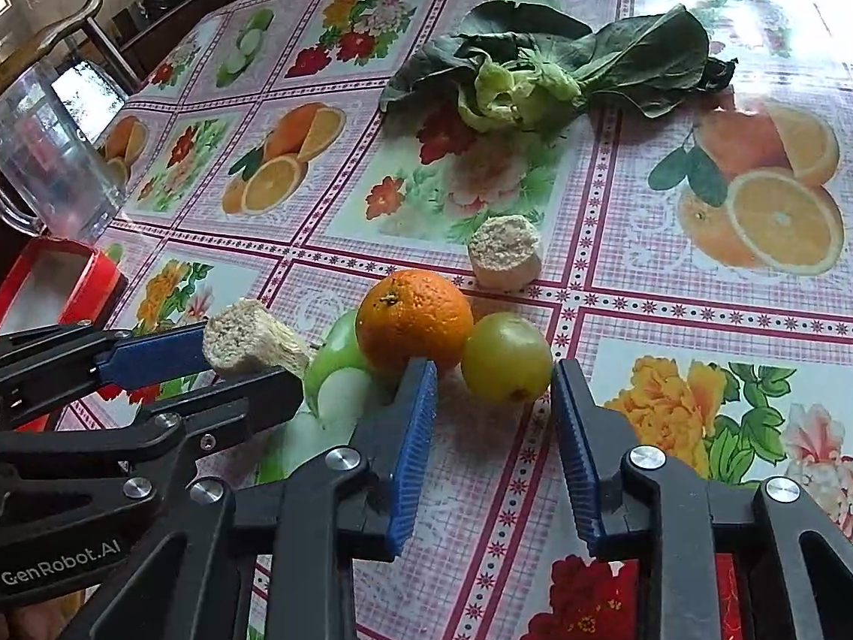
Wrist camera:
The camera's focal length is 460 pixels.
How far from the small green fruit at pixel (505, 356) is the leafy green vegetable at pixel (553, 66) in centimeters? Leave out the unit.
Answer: 12.8
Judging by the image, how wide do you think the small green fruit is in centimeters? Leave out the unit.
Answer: 2.5
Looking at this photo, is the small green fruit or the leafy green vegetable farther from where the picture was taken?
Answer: leafy green vegetable
